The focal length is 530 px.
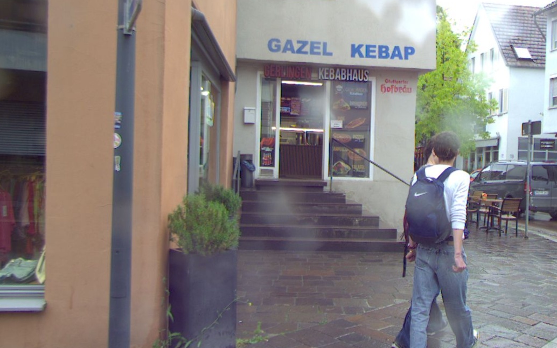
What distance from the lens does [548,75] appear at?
2490cm

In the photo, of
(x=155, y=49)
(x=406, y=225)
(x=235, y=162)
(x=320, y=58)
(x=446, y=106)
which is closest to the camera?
(x=406, y=225)

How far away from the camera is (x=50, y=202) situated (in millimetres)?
4035

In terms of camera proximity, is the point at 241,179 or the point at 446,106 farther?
the point at 446,106

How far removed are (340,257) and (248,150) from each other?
3189 millimetres

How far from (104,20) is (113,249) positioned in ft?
5.20

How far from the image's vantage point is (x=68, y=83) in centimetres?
403

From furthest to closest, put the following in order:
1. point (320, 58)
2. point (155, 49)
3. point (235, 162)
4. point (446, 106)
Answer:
point (446, 106), point (320, 58), point (235, 162), point (155, 49)

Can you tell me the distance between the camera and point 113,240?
3724 mm

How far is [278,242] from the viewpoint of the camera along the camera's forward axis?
8988 mm

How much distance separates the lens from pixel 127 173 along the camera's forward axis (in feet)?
13.3

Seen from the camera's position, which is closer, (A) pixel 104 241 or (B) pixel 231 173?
(A) pixel 104 241

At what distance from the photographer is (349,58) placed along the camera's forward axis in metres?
10.8

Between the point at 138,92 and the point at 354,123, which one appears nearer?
the point at 138,92

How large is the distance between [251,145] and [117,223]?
7.52 meters

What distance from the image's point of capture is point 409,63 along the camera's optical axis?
428 inches

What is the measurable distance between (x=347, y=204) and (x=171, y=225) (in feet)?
19.7

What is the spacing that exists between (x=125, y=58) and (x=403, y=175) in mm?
2141

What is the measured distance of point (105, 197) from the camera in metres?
3.83

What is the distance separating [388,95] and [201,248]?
26.3ft

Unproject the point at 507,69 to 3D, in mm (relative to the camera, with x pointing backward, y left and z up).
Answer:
(-29214, -13144, 5759)

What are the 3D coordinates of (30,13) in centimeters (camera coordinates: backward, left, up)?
(-393, 171, 107)

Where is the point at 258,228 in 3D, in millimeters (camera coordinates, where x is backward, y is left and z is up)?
(-9233, 320, -907)
